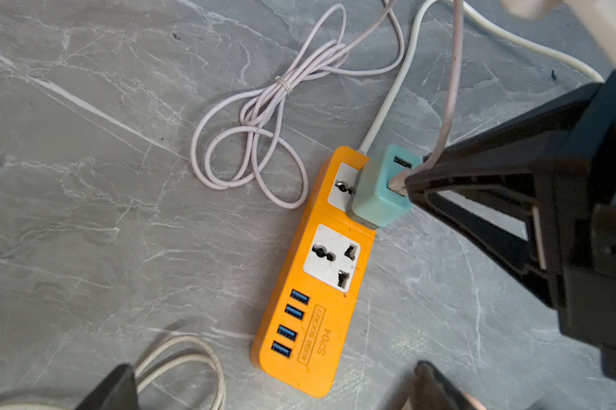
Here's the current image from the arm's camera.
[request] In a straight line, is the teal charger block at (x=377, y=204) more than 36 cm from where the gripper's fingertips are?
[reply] no
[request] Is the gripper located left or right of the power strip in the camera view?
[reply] left
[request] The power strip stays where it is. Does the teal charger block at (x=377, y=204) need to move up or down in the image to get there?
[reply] down
